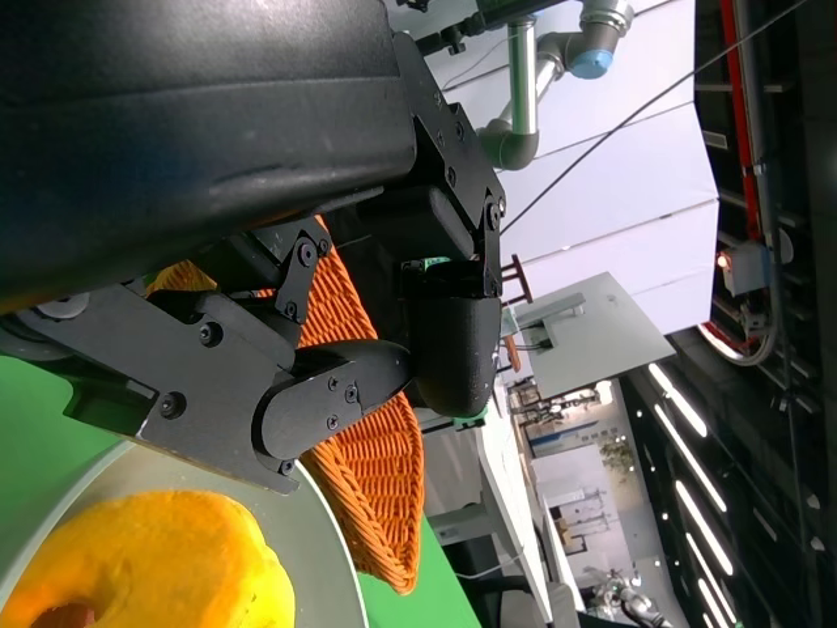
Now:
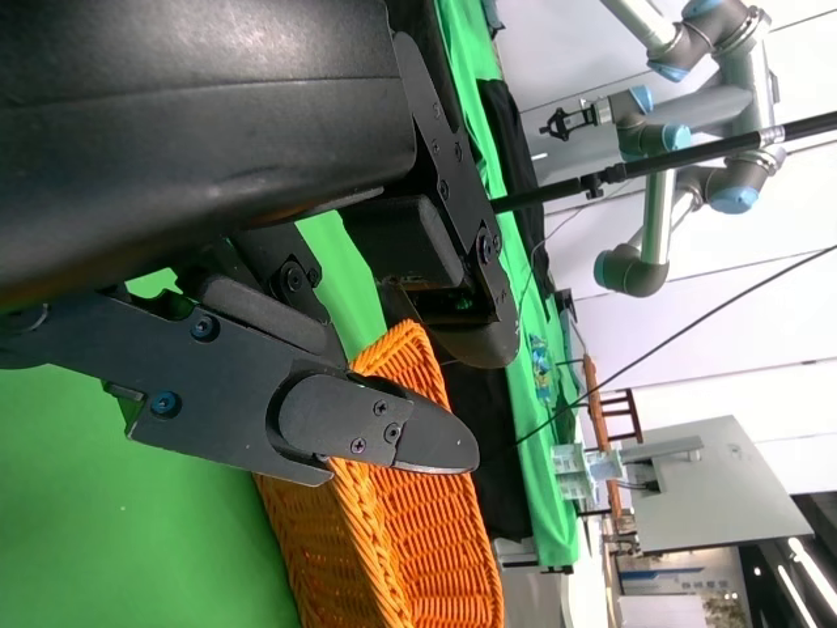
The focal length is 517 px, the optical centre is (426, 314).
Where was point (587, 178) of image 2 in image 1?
[448, 31]
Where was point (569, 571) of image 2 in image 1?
[481, 423]
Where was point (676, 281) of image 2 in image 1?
[548, 156]
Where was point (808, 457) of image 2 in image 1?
[671, 301]
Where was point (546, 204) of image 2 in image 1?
hidden
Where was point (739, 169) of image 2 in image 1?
[594, 31]
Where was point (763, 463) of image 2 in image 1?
[634, 306]
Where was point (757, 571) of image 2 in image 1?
[639, 413]
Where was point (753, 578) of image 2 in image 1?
[637, 421]
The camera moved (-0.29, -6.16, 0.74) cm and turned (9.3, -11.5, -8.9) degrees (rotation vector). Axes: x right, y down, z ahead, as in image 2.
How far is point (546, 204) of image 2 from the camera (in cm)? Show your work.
In image 1: hidden, so can't triangulate
Estimated depth ≈ 185.8 cm
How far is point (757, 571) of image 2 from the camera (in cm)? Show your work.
In image 1: (639, 413)
Lens distortion: small
Corrected for the turn = (639, 413) rotated by (-9.3, 11.5, 8.9) degrees = (760, 568)
Disparity in x = 760 − 757 = 3 px, too small to triangulate
Estimated depth ≈ 470.7 cm
